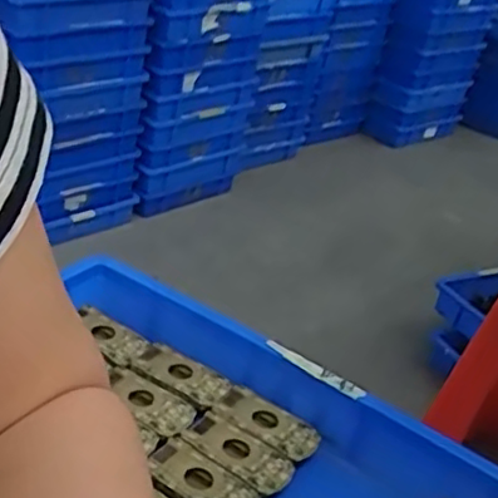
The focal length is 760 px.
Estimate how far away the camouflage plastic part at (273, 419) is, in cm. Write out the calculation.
Endpoints: (224, 395), (315, 452)
True span: about 10.0 cm
Span in pixels = sqrt((315 - 224)^2 + (452 - 395)^2) = 107 px
Depth = focal length * true span / span in pixels = 760 * 10.0 / 107 = 71.0 cm
